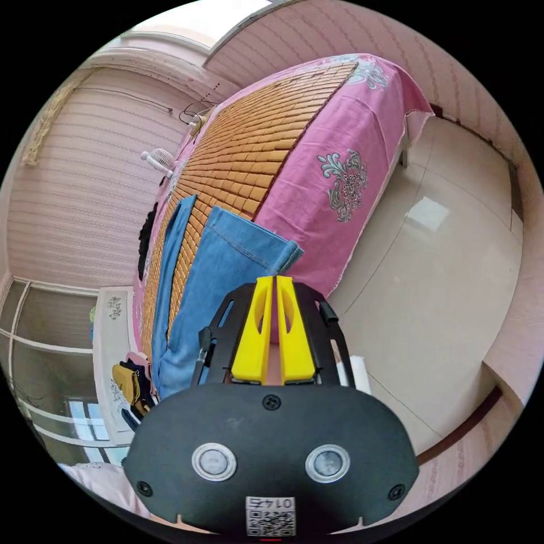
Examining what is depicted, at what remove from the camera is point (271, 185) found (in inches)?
8.60

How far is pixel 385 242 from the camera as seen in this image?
1.735 ft

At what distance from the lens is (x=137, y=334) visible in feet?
3.965

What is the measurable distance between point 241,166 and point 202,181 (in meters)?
0.222

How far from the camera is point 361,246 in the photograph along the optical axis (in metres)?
0.591

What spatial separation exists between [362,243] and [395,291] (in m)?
0.231

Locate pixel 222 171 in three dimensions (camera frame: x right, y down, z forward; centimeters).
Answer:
(-12.4, -25.9, 32.8)

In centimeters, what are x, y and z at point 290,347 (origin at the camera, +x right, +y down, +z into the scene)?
(0.8, 3.2, 6.8)

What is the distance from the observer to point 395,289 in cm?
49.5

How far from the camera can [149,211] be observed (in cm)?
142.3

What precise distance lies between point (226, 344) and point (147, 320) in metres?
1.073

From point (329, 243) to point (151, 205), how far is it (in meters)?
2.035

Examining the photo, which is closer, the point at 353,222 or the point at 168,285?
the point at 353,222

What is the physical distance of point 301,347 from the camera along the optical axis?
6.8 centimetres

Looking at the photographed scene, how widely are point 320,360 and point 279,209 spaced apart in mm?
204

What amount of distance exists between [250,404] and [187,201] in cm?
58.1

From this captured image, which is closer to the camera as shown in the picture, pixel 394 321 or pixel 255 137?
pixel 255 137

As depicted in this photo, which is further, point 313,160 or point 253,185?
point 253,185

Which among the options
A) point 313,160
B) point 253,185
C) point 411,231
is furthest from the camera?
point 411,231

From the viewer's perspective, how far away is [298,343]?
7.0 centimetres

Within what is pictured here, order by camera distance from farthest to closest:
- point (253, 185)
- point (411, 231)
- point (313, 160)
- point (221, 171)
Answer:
point (411, 231), point (221, 171), point (253, 185), point (313, 160)

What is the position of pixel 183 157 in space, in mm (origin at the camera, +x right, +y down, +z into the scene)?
(-633, -837, 820)

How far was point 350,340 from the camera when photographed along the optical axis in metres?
0.585
